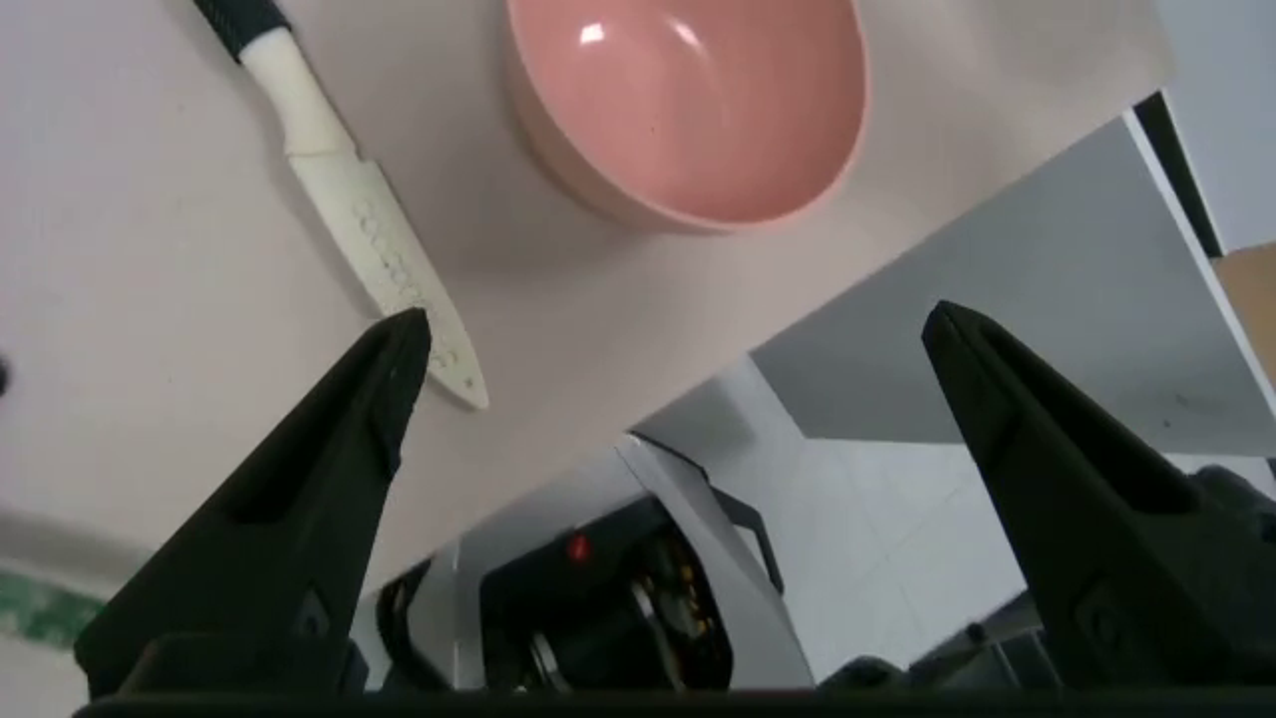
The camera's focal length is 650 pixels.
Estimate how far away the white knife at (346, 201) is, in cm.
25.0
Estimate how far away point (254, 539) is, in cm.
7.5
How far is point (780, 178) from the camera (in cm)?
26.7
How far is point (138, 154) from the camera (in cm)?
21.8
